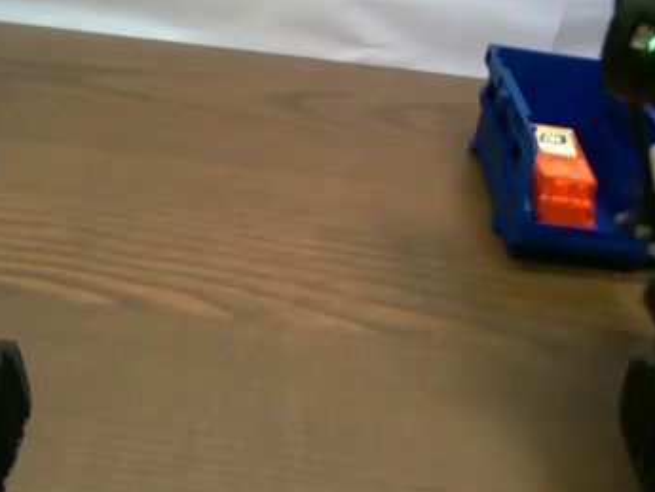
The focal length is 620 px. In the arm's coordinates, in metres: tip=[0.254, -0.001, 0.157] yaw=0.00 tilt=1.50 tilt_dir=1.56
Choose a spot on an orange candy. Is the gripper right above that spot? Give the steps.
Orange candy: at (564, 175)
Going straight down, the gripper lands: below the picture
Gap right in the picture ~ 0.160 m
Gap up in the picture ~ 0.279 m
Picture right, in the arm's axes = (cos(yaw), sin(yaw)) = (cos(0.00), sin(0.00)) = (1.000, 0.000)
Picture up, in the arm's axes = (-sin(yaw), cos(yaw)) = (0.000, 1.000)
Move = gap right * picture right + gap up * picture up = 0.160 * (1.000, 0.000) + 0.279 * (0.000, 1.000) = (0.160, 0.279) m
Goal = tip + move = (0.254, -0.001) + (0.160, 0.279) = (0.414, 0.278) m
Length of the move = sqrt(0.160**2 + 0.279**2) = 0.322 m
Lined up (within 0.02 m)? 0.322 >= 0.02, so no
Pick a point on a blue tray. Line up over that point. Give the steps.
Blue tray: at (511, 147)
Going straight down, the gripper lands: below the picture
Gap right in the picture ~ 0.127 m
Gap up in the picture ~ 0.297 m
Picture right, in the arm's axes = (cos(yaw), sin(yaw)) = (cos(0.00), sin(0.00)) = (1.000, 0.000)
Picture up, in the arm's axes = (-sin(yaw), cos(yaw)) = (0.000, 1.000)
Move = gap right * picture right + gap up * picture up = 0.127 * (1.000, 0.000) + 0.297 * (0.000, 1.000) = (0.127, 0.297) m
Goal = tip + move = (0.254, -0.001) + (0.127, 0.297) = (0.381, 0.296) m
Length of the move = sqrt(0.127**2 + 0.297**2) = 0.323 m
Lined up before moving (within 0.02 m)? 0.323 >= 0.02, so no
